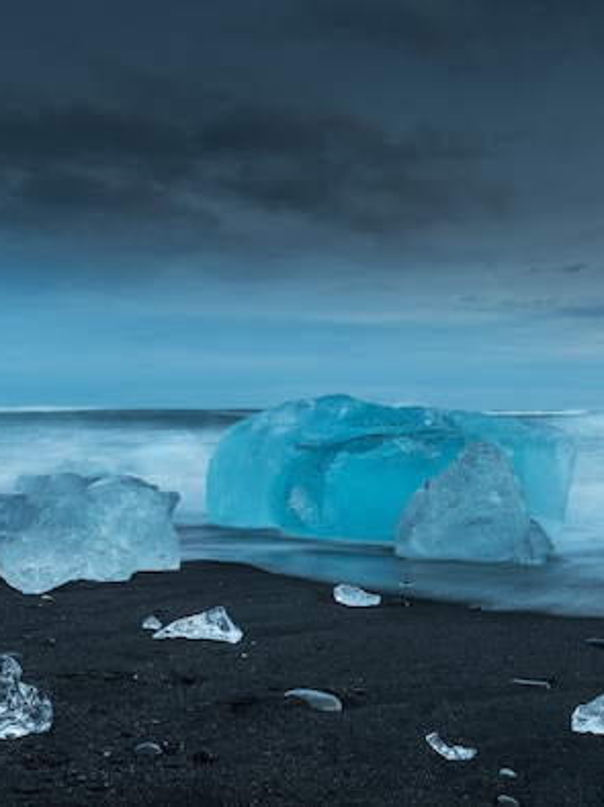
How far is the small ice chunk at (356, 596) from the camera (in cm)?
333.4
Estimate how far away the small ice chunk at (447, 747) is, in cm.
181.4
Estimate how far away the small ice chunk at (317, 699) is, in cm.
211.8
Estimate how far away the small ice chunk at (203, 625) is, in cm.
270.1
